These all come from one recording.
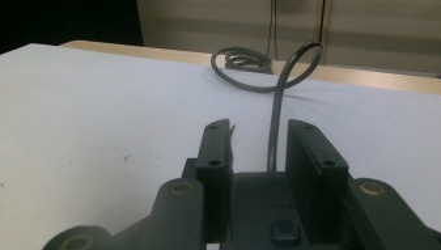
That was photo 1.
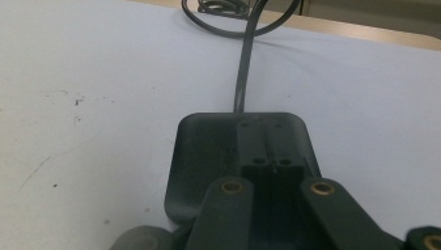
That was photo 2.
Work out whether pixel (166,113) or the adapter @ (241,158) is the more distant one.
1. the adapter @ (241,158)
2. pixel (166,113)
2. pixel (166,113)
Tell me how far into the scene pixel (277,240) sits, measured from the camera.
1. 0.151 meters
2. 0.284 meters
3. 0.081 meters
3. 0.081 meters
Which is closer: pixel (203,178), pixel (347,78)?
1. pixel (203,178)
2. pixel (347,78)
1. pixel (203,178)
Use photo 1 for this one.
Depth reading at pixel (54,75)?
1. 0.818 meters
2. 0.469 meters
2. 0.469 meters
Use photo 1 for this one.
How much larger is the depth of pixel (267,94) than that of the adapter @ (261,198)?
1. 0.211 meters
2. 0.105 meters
1. 0.211 meters
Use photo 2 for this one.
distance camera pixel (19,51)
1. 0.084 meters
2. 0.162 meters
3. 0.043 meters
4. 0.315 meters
4. 0.315 meters
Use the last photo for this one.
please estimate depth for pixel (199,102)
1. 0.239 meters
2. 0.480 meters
1. 0.239 meters
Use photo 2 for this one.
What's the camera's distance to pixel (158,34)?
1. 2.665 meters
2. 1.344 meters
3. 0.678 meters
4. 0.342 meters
4. 0.342 meters
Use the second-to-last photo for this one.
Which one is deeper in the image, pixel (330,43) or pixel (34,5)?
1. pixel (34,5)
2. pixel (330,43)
2. pixel (330,43)
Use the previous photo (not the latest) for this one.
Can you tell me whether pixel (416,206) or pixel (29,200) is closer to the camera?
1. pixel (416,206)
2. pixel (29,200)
1. pixel (416,206)
